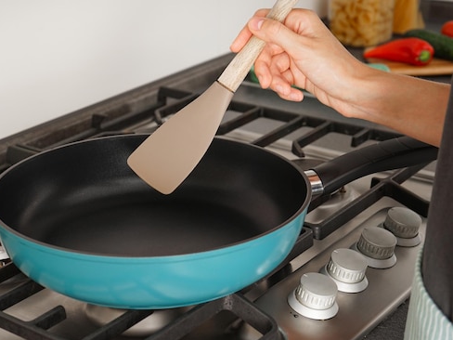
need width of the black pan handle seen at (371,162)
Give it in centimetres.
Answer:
It measures about 2.6 centimetres.
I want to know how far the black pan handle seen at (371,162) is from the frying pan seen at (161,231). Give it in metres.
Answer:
I get 0.219 metres.
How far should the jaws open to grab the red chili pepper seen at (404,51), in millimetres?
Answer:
Looks like 33 millimetres.
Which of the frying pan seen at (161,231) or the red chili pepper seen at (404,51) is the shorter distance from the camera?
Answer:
Closer: the frying pan
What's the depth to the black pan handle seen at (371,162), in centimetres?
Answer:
It's about 119.8 centimetres away.
